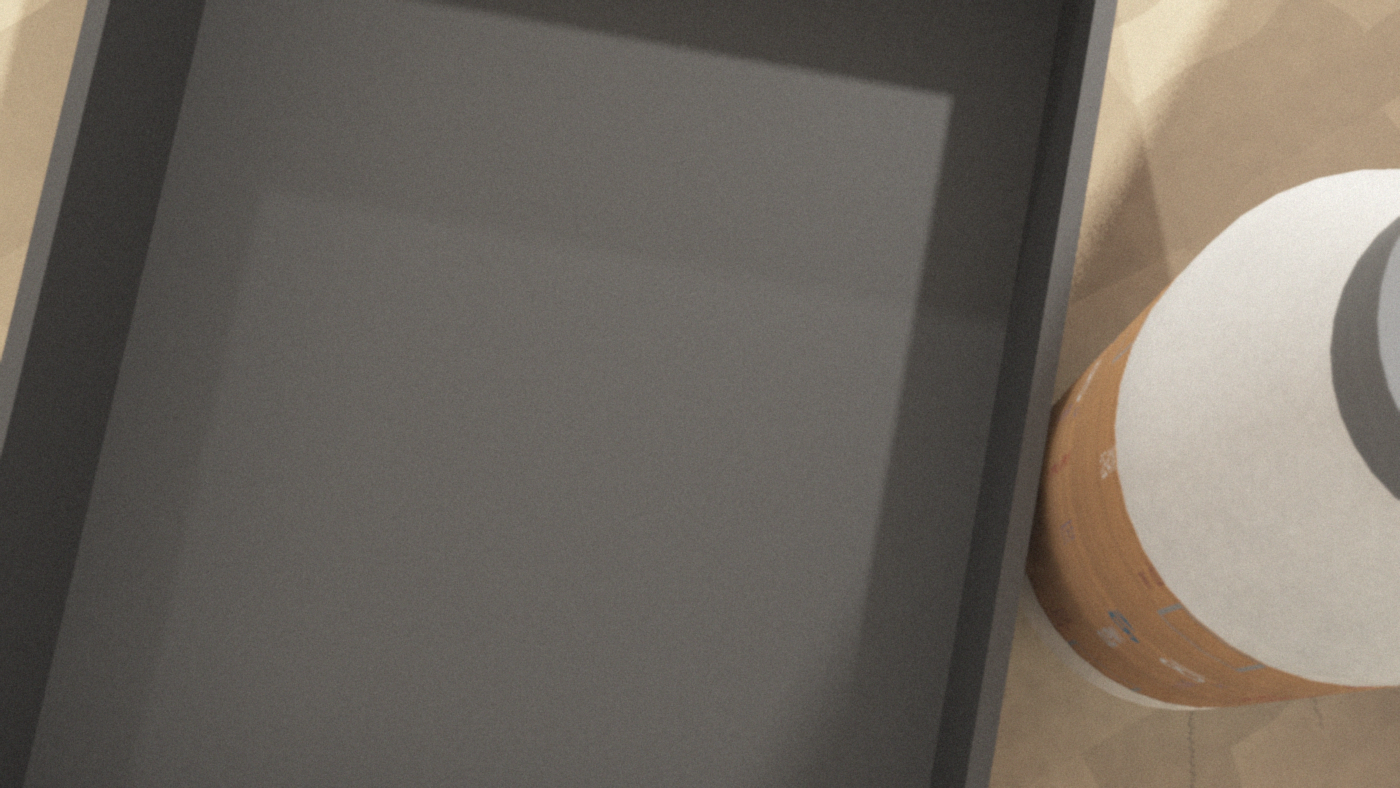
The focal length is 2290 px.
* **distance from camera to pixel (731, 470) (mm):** 309
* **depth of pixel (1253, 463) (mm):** 198
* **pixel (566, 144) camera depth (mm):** 316
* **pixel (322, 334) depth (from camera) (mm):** 312
